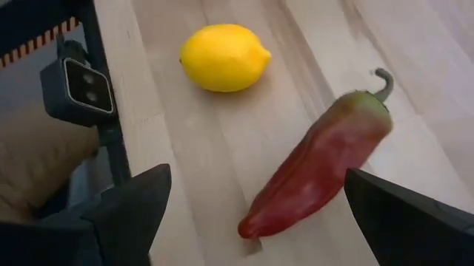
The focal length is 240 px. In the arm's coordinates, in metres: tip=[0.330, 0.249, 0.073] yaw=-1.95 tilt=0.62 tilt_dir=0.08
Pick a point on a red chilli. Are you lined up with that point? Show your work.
Red chilli: pixel (318, 166)
Going straight down, the gripper lands at: (279, 176)
Offset right in the image ≈ 0.026 m
Offset up in the image ≈ 0.006 m
Image right, in the arm's axes = (cos(yaw), sin(yaw)) = (cos(-1.95), sin(-1.95)) = (-0.370, -0.929)
Image up, in the arm's axes = (-sin(yaw), cos(yaw)) = (0.929, -0.370)
Move = offset right * image right + offset up * image up = 0.026 * (-0.370, -0.929) + 0.006 * (0.929, -0.370) = (-0.004, -0.026) m
Target = tip + move = (0.330, 0.249) + (-0.004, -0.026) = (0.326, 0.223) m
Distance to move = sqrt((-0.004)^2 + (-0.026)^2) = 0.026 m
Lined up (within 0.02 m)? 0.026 >= 0.02, so no
